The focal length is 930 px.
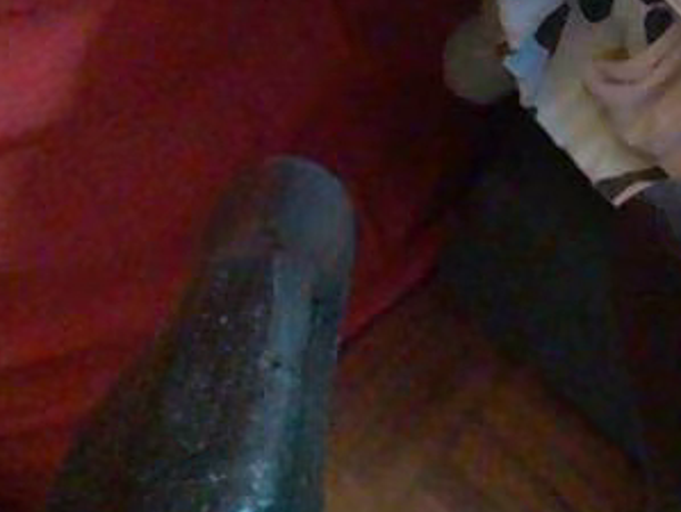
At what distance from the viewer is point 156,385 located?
67mm

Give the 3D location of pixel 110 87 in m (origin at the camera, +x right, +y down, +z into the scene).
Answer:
(-0.079, -0.059, 0.323)

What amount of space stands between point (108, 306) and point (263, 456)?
0.381 metres

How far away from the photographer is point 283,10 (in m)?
0.368

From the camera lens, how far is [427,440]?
631mm

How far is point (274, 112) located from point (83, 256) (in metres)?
0.102

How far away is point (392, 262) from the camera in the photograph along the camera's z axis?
2.017ft

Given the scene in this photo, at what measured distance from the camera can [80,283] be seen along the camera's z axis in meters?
0.402

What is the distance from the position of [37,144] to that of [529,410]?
418 mm

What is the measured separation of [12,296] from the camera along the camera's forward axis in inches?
15.00

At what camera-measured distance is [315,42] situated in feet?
1.330

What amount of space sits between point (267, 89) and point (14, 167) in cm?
11.7

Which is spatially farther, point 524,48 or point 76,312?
point 76,312

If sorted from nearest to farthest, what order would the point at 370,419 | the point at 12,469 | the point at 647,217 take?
the point at 647,217 → the point at 12,469 → the point at 370,419

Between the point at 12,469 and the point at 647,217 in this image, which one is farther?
the point at 12,469

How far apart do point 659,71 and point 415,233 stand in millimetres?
347

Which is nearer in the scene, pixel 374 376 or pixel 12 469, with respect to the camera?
pixel 12 469

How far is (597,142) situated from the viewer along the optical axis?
0.339 m

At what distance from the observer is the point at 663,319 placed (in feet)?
0.282

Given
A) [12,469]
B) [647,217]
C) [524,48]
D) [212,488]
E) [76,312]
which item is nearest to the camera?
[212,488]

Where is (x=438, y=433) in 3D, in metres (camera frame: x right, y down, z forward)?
(0.066, 0.118, 0.633)

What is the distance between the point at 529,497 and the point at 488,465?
33 mm

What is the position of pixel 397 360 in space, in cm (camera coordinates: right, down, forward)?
(4.0, 7.1, 64.7)
